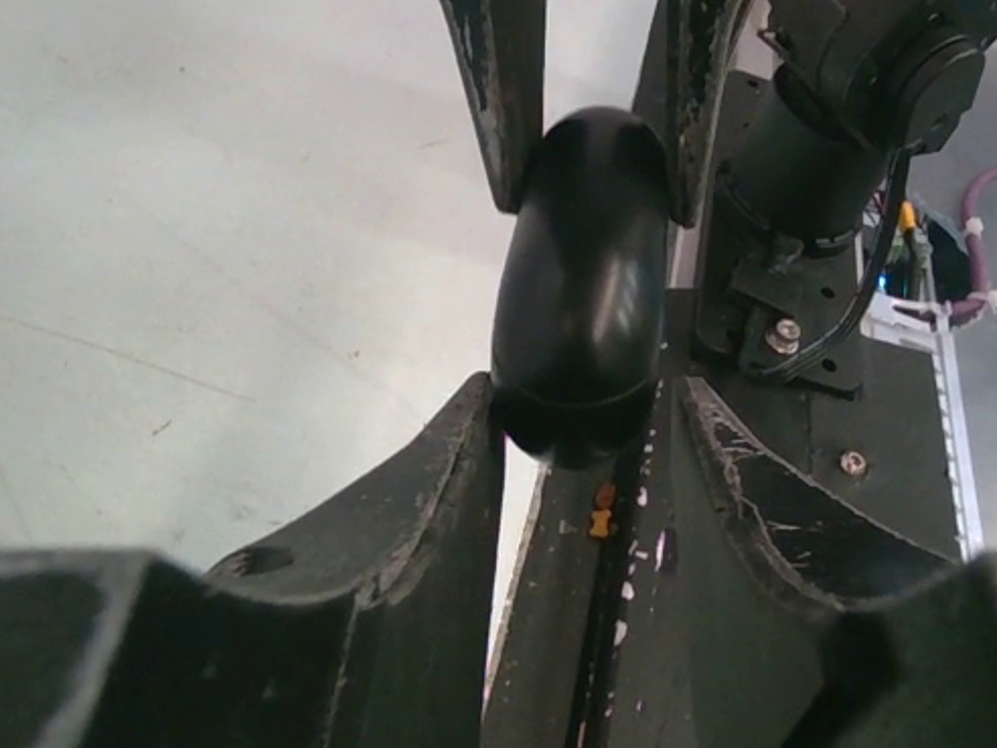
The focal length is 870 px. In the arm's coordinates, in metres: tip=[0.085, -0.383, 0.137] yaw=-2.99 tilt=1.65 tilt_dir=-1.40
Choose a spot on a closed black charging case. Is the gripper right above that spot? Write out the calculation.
Closed black charging case: pixel (580, 262)
Spot straight below the gripper: (591, 395)
Error right in the picture ≈ -0.010 m
Error up in the picture ≈ 0.000 m
Picture right, in the arm's axes = (cos(yaw), sin(yaw)) = (cos(-2.99), sin(-2.99)) = (-0.989, -0.151)
Picture up, in the arm's axes = (-sin(yaw), cos(yaw)) = (0.151, -0.989)
Move = error right · picture right + error up · picture up = -0.010 · (-0.989, -0.151) + 0.000 · (0.151, -0.989) = (0.010, 0.002) m
Goal = tip + move = (0.085, -0.383) + (0.010, 0.002) = (0.095, -0.381) m
Length of the move = √(0.010² + 0.002²) = 0.010 m
Lined up (within 0.02 m)? 0.010 < 0.02, so yes
